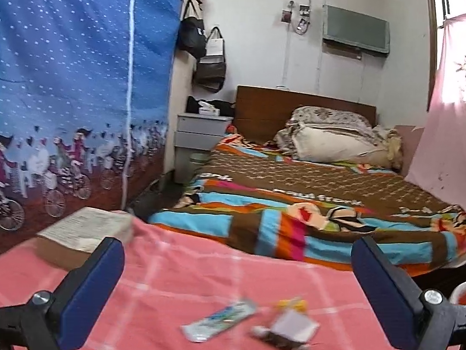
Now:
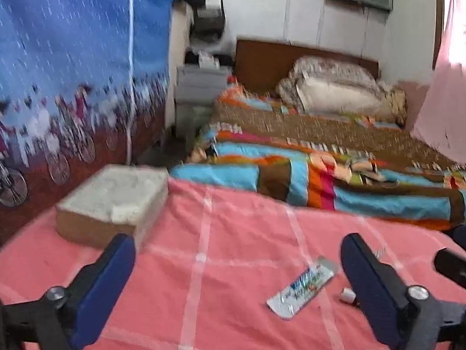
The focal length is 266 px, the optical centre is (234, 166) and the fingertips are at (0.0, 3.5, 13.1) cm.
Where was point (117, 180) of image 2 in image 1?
[88, 218]
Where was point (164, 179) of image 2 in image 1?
[129, 221]
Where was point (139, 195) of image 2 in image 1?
[103, 232]
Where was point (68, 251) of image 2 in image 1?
[43, 270]
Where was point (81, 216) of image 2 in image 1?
[55, 243]
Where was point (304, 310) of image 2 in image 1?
[215, 338]
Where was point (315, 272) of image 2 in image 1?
[236, 309]
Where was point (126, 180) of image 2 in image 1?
[95, 218]
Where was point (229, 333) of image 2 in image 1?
[144, 344]
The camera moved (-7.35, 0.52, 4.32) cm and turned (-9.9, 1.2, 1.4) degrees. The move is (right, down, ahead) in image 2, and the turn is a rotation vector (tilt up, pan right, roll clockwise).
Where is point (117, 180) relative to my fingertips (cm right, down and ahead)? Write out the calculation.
Same point in image 1: (88, 218)
Lens distortion: too large to triangulate
Estimated depth: about 29.1 cm
Right of the camera: about -13.7 cm
Down from the camera: about 1.6 cm
Offset = (right, down, depth) - fingertips = (-13.7, 1.6, 29.1) - (0.0, 3.5, 13.1) = (-13.7, -1.9, 16.0) cm
Is that point where the fingertips would close? no
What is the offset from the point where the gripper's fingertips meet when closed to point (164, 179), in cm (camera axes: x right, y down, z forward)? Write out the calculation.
Same point in image 1: (129, 221)
Lens distortion: too large to triangulate
Estimated depth: about 31.2 cm
Right of the camera = (x - centre x) * depth / focal length = (164 - 234) * 31.2 / 266 = -8.2 cm
Down from the camera = (y - centre y) * depth / focal length = (179 - 166) * 31.2 / 266 = 1.5 cm
Offset = (right, down, depth) - fingertips = (-8.2, 1.5, 31.2) - (0.0, 3.5, 13.1) = (-8.2, -2.0, 18.1) cm
Is that point where the fingertips would close? no
